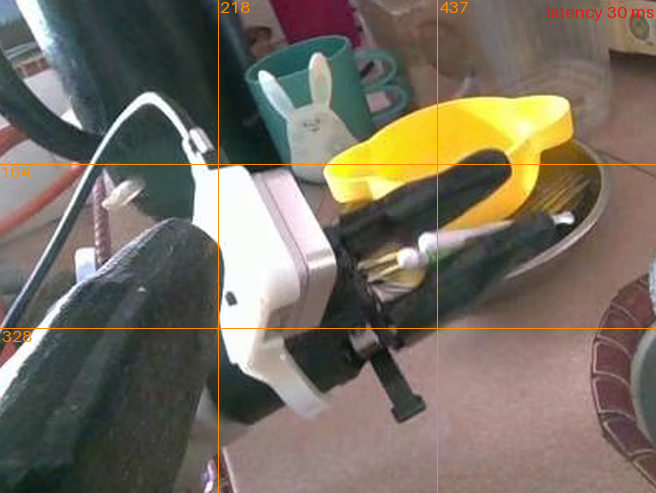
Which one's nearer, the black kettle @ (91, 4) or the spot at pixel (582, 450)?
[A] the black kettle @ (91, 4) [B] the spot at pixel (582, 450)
B
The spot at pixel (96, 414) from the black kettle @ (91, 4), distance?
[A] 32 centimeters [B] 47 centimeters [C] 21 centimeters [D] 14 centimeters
B
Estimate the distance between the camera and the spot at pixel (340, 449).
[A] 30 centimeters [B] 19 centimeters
A
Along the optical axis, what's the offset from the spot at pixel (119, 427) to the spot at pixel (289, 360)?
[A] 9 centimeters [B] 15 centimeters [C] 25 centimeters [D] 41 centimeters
B
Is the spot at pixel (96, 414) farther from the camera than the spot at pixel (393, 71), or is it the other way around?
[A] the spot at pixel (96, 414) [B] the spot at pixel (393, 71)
B
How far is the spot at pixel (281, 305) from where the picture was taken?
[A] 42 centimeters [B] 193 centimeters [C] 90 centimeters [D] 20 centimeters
D
